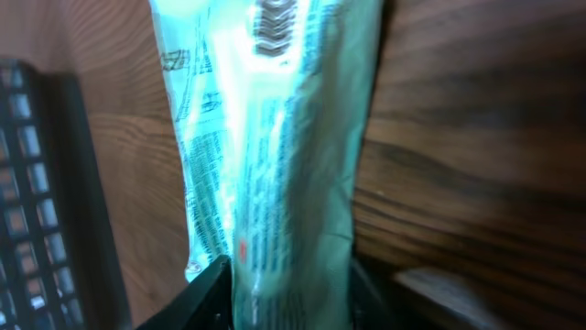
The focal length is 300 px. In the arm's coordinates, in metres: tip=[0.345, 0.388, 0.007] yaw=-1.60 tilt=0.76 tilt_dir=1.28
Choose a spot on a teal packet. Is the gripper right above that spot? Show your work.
Teal packet: pixel (267, 60)
Going straight down, the gripper lands at: (289, 272)
Error right in the image ~ 0.003 m
Error up in the image ~ 0.063 m
Image right, in the arm's axes = (cos(yaw), sin(yaw)) = (cos(-1.60), sin(-1.60)) = (-0.029, -1.000)
Image up, in the arm's axes = (-sin(yaw), cos(yaw)) = (1.000, -0.029)
Move = error right * image right + error up * image up = 0.003 * (-0.029, -1.000) + 0.063 * (1.000, -0.029) = (0.063, -0.005) m
New position = tip + move = (0.345, 0.388) + (0.063, -0.005) = (0.408, 0.383) m
Length of the move = sqrt(0.063**2 + (-0.005)**2) = 0.063 m
Lined up (within 0.02 m)? 0.063 >= 0.02, so no
